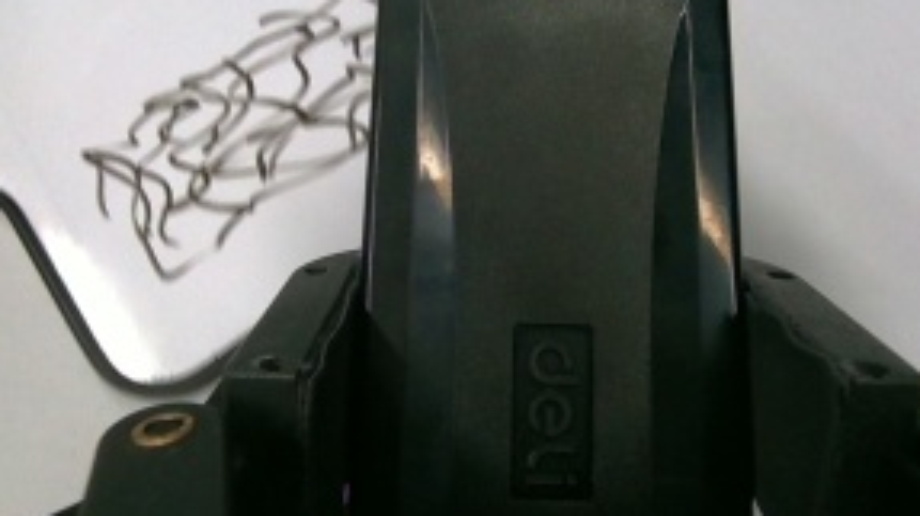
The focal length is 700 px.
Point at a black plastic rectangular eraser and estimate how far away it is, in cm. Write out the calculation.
Pixel: (549, 482)
Edges: (367, 294), (735, 294)
Size in pixels = 735 − 367 = 368 px
True size ≈ 4.2 cm
Distance = focal length × true size / size in pixels = 700 × 4.2 / 368 = 8.0 cm
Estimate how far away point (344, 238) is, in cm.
16.2
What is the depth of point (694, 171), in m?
0.080
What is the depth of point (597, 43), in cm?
8.2
